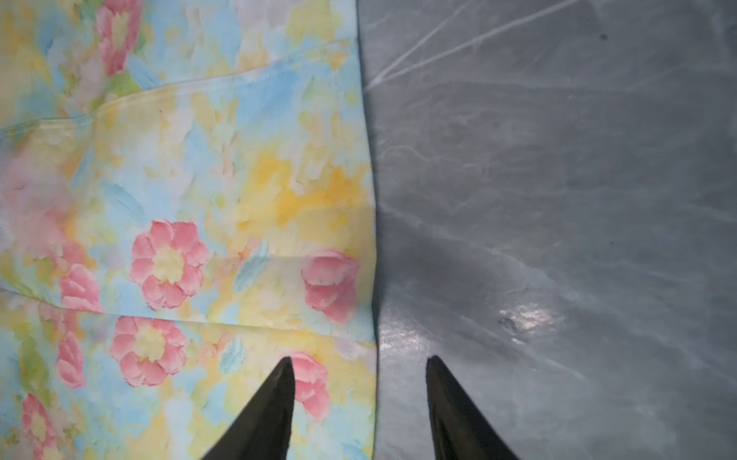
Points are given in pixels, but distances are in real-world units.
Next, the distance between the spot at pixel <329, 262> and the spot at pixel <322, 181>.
About 1.5 inches.
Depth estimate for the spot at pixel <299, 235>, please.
About 5.2 inches.
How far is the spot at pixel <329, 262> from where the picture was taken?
About 5.0 inches.
